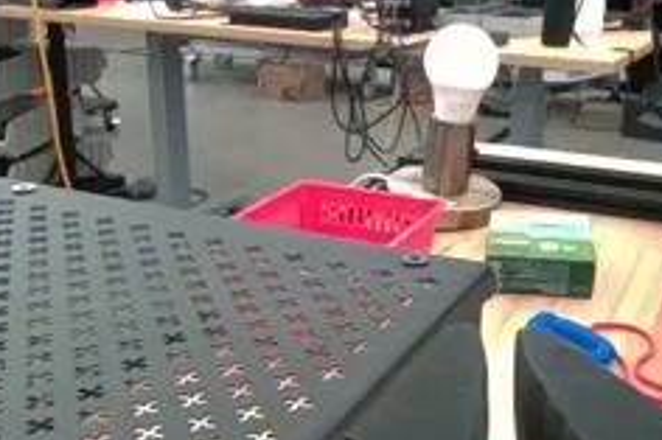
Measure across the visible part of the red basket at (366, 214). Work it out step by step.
True size ≈ 12.0 cm
Edges: (265, 199), (437, 227)
Size in pixels = √((437 − 265)² + (227 − 199)²) = 174 px
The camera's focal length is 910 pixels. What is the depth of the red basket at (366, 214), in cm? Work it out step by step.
Depth = focal length × true size ÷ size in pixels = 910 × 12.0 ÷ 174 = 62.8 cm
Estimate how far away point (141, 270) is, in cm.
28.8
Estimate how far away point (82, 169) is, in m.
3.21
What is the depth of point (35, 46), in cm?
284.5
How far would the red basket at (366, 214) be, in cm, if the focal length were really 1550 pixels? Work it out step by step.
Depth = focal length × true size ÷ size in pixels = 1550 × 12.0 ÷ 174 = 106.9 cm
